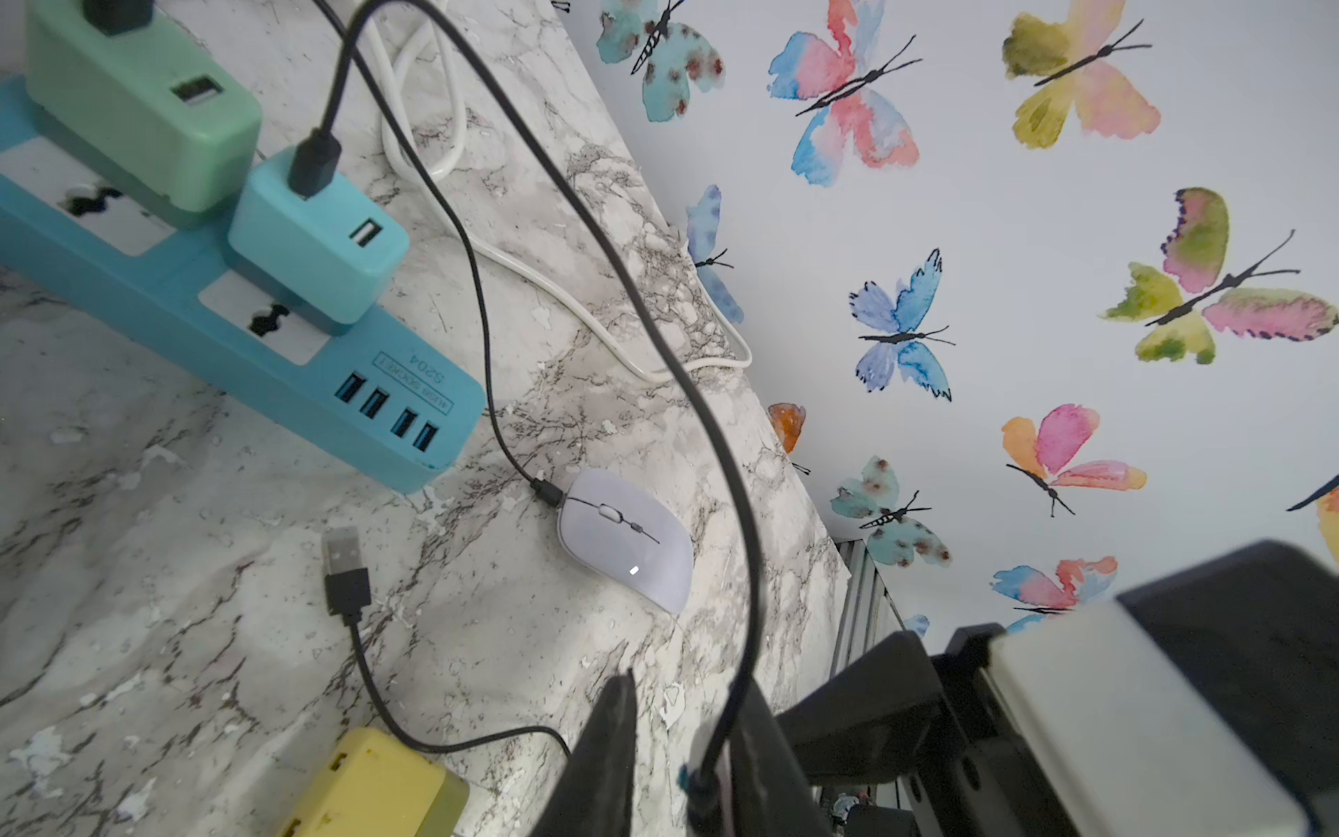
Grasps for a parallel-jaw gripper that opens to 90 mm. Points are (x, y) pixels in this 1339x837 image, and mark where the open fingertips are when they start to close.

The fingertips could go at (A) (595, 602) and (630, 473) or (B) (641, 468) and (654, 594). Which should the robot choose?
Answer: A

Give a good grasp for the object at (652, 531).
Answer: [[570, 589], [607, 456]]

